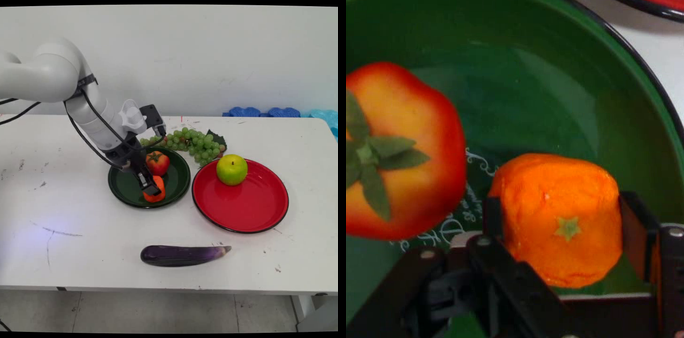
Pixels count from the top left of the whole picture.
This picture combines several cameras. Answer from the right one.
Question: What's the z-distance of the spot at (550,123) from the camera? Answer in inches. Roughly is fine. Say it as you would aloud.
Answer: nine inches

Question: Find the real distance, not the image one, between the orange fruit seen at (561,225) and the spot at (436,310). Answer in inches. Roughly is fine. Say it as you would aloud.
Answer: three inches

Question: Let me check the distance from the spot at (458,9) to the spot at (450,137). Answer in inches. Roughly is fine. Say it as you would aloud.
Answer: three inches

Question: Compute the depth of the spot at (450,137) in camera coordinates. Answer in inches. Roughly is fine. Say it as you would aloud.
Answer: seven inches

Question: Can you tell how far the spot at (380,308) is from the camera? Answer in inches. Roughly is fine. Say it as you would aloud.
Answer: four inches

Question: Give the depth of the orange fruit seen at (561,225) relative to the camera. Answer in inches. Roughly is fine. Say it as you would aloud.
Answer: seven inches

